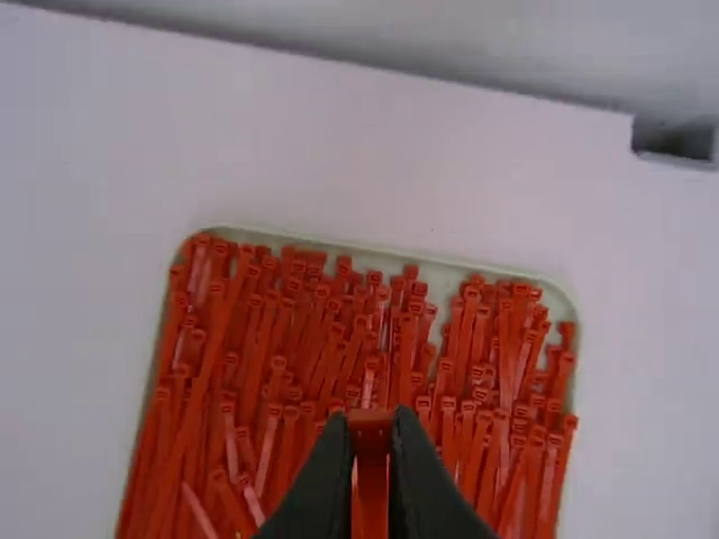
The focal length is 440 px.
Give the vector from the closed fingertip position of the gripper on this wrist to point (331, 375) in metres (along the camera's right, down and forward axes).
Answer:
(-0.023, 0.028, 0.173)

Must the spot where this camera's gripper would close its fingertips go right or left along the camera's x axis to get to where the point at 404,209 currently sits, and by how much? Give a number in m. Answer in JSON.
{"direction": "right", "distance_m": 0.023}

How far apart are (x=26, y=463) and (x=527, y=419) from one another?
0.305 metres

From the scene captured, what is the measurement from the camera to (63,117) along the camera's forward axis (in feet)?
0.949

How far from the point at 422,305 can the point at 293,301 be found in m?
0.081

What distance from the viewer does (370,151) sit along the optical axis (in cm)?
29.8

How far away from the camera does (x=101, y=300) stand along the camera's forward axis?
0.904 ft

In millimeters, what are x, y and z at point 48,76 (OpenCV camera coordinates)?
(-216, -133, 292)

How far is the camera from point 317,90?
0.989ft

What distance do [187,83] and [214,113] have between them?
0.029m

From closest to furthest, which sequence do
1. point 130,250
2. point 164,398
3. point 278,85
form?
point 164,398, point 130,250, point 278,85

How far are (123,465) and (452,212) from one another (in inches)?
10.24

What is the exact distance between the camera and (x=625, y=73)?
29.3 cm

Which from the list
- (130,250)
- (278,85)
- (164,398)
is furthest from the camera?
(278,85)

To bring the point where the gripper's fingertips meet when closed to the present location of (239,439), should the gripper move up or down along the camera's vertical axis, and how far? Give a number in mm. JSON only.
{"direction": "down", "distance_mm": 64}

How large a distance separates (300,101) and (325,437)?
10.58 inches

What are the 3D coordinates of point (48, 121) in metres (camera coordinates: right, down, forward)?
(-0.213, -0.101, 0.288)

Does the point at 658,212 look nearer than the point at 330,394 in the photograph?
No

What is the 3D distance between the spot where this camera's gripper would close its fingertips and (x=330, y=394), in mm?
178

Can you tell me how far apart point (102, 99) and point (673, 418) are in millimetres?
436

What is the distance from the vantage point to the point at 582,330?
0.288m

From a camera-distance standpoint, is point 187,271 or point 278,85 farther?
point 278,85

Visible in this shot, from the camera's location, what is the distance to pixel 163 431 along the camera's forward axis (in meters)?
0.258

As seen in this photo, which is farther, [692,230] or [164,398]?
[692,230]

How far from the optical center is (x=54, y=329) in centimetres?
27.2

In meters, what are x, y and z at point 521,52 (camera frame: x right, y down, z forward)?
(0.102, -0.148, 0.291)

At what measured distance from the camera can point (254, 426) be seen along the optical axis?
264 millimetres
